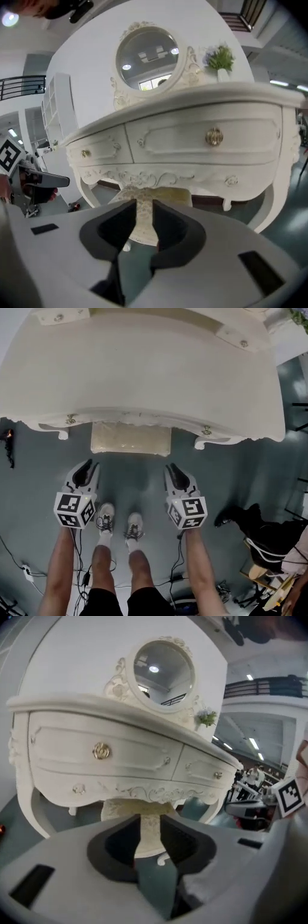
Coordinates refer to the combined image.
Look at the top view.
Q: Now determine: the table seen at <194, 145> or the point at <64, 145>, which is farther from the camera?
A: point at <64, 145>
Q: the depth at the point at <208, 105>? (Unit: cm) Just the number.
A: 13.2
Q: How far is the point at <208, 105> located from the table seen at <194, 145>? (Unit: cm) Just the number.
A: 7.5
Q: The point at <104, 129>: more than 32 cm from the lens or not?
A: no
